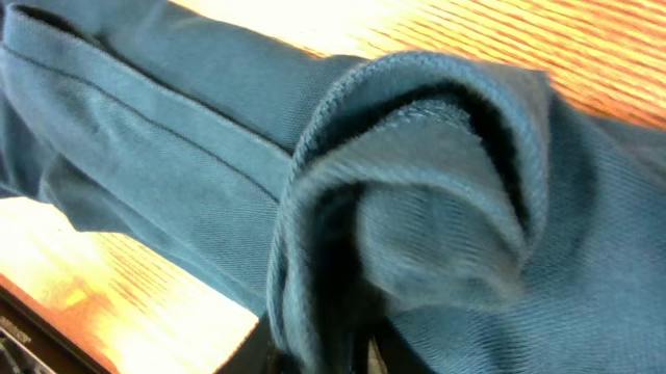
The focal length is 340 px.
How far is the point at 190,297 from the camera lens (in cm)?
23.6

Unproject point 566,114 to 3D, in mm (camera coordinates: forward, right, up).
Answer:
(117, 83, 25)

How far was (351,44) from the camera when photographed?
0.144m

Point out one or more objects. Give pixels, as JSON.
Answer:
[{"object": "blue shirt", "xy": [417, 208]}]

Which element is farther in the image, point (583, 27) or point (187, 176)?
point (187, 176)

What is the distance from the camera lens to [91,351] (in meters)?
0.315

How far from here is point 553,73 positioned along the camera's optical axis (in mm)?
121

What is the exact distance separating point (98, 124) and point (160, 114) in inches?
1.74

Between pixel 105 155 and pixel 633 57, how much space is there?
0.242 meters

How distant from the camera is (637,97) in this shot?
0.113 meters

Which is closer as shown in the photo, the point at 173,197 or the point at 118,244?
the point at 173,197

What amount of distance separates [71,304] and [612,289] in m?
0.390

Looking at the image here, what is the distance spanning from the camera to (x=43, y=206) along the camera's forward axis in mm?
275

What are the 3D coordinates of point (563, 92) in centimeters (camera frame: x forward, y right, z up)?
(12.1, 8.5, 3.4)

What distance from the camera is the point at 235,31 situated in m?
0.160

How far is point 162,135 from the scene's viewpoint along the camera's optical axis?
17.7 centimetres

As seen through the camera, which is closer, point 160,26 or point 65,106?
point 160,26

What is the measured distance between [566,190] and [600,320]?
4.7 centimetres
